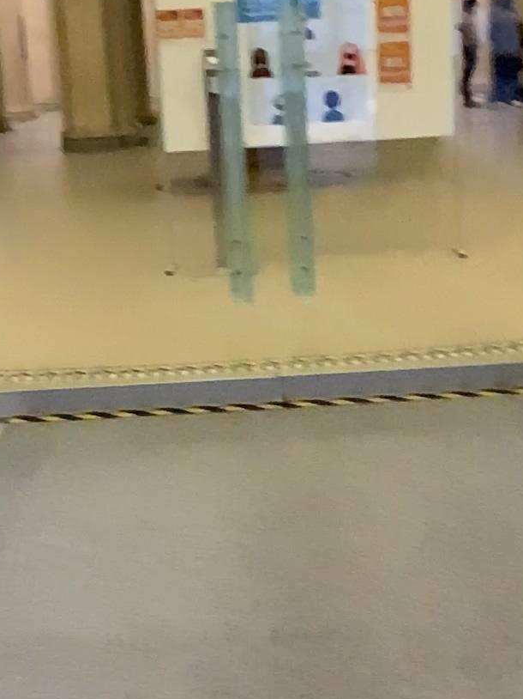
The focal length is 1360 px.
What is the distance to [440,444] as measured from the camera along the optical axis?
4.57 metres

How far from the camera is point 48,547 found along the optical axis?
3.88 meters

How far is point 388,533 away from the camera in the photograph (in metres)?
3.85

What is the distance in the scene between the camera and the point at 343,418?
4.89 metres

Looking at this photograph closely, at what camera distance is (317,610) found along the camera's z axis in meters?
3.38

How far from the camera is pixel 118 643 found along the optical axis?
10.7 ft

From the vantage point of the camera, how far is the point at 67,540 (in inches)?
155
